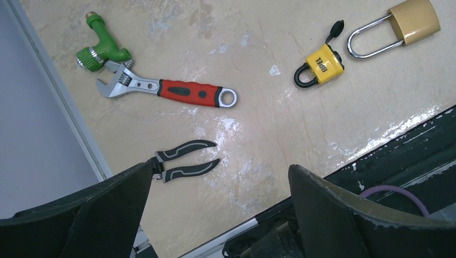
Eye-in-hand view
side shift to align with the green nozzle at (92, 57) (inches): 9 left
fingertip-to-brass padlock at (412, 16) distance (inches): 14
side shift to align with the red-handled wrench at (195, 93) (inches): 2 left
